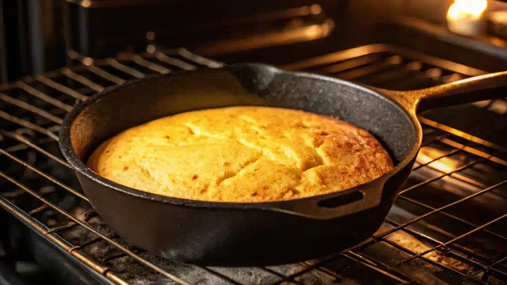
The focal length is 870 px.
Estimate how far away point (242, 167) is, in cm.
65.9
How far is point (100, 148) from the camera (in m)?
0.71
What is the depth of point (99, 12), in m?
0.99
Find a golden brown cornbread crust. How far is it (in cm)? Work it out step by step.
Location: (242, 155)
Edges: (90, 157), (386, 155)
Apparent span = √((386 - 90)² + (157 - 155)²) = 296 px
Real span ≈ 23.2 cm
Distance = focal length · real span / apparent span = 870 · 23.2 / 296 = 68.2 cm
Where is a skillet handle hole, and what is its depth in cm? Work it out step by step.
Location: (341, 200)
Edges: (317, 205), (364, 194)
Apparent span = √((364 - 317)² + (205 - 194)²) = 48 px
Real span ≈ 3.1 cm
Distance = focal length · real span / apparent span = 870 · 3.1 / 48 = 56.2 cm
